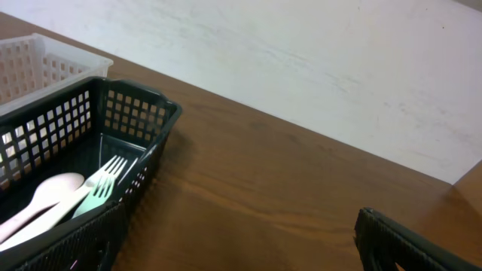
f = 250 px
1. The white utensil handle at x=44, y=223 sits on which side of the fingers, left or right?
left
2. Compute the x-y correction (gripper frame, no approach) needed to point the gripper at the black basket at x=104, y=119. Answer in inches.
left by 7.3, then down by 1.9
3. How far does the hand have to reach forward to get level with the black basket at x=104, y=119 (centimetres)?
24.0
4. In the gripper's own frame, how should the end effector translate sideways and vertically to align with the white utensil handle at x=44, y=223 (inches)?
left by 6.9, then down by 3.6
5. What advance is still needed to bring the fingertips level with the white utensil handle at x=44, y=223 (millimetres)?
92
